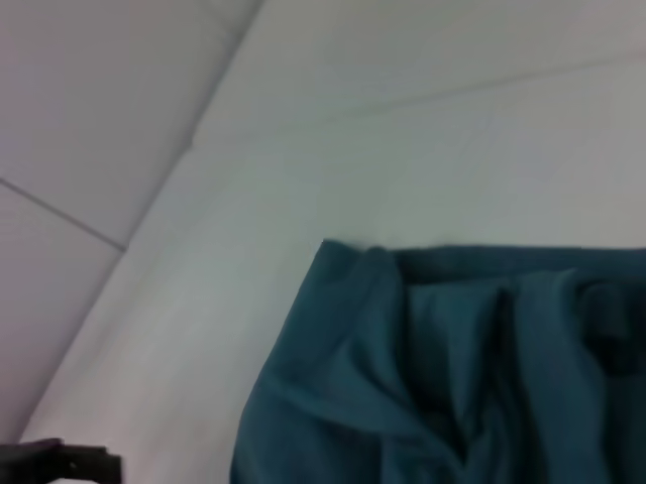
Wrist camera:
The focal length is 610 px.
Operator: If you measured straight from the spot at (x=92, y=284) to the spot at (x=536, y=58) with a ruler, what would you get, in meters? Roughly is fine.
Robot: Straight line: 0.71 m.
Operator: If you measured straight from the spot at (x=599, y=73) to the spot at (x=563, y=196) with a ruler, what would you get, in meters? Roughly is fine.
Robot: Straight line: 0.10 m.
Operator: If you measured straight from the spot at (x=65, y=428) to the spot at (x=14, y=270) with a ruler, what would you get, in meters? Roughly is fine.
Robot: Straight line: 0.24 m.
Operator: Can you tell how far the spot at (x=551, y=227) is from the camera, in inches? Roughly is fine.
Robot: Around 15 in.
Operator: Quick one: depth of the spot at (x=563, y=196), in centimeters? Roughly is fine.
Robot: The camera is 39 cm from the spot at (x=563, y=196).
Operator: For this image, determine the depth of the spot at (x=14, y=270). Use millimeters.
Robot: The depth is 856 mm.
